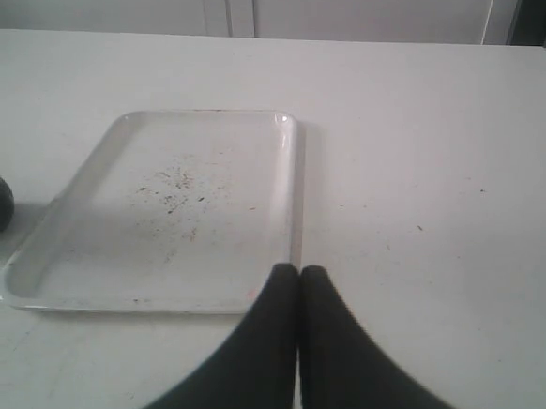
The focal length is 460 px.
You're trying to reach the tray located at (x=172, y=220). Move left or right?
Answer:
left
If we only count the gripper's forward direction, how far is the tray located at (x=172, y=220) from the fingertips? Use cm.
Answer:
23.9
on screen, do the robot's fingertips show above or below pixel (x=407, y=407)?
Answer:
above
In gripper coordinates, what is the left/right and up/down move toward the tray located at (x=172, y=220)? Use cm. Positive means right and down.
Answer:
(-10.0, 9.3)
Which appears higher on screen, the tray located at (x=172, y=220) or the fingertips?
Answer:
the tray located at (x=172, y=220)
